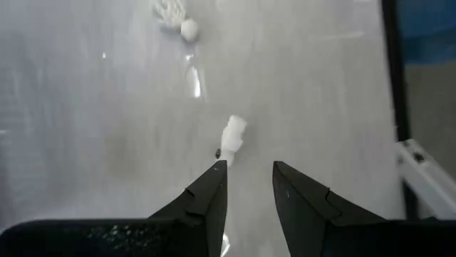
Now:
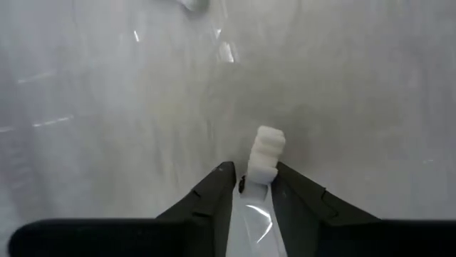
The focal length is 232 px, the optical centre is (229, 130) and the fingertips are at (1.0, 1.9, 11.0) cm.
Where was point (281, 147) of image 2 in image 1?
[244, 128]
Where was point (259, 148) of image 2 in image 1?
[230, 127]
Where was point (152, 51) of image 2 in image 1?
[159, 65]
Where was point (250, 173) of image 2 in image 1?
[224, 144]
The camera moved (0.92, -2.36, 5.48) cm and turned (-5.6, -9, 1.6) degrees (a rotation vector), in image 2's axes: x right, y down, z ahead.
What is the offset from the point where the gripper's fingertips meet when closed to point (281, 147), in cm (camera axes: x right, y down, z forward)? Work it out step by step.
Match in image 1: (244, 128)
Lens distortion: small
Without the rotation = (244, 128) rotated by (5.6, 9, -1.6) degrees = (281, 104)
Parallax in y = 104 − 147 = -43 px
Pixels from centre = 104 − 130 = -26 px
Depth = (focal length × move down − pixels from centre × move ahead) / parallax = (232 × (-2.36) − (-26) × 5.48) / (-43) = (-547.52 − (-142.48)) / (-43) = -405.04 / (-43) = 9.4 cm
Right of the camera = (x − centre x) × depth / focal length = (281 − 229) × 9.4 / 232 = 2.1 cm
Down from the camera = (y − centre y) × depth / focal length = (147 − 130) × 9.4 / 232 = 0.7 cm
Offset = (right, down, depth) − fingertips = (2.1, 0.7, 9.4) − (1.0, 1.9, 11.0) = (1.1, -1.2, -1.6) cm
Would the fingertips close on that exact spot? maybe
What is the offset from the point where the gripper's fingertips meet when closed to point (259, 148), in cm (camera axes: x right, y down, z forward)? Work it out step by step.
Match in image 1: (230, 127)
Lens distortion: small
Without the rotation = (230, 127) rotated by (5.6, 9, -1.6) degrees = (267, 103)
Parallax in y = 103 − 148 = -45 px
Pixels from centre = 103 − 130 = -27 px
Depth = (focal length × move down − pixels from centre × move ahead) / parallax = (232 × (-2.36) − (-27) × 5.48) / (-45) = (-547.52 − (-147.96)) / (-45) = -399.56 / (-45) = 8.9 cm
Right of the camera = (x − centre x) × depth / focal length = (259 − 229) × 8.9 / 232 = 1.2 cm
Down from the camera = (y − centre y) × depth / focal length = (148 − 130) × 8.9 / 232 = 0.7 cm
Offset = (right, down, depth) − fingertips = (1.2, 0.7, 8.9) − (1.0, 1.9, 11.0) = (0.2, -1.2, -2.1) cm
Would the fingertips close on that exact spot? no
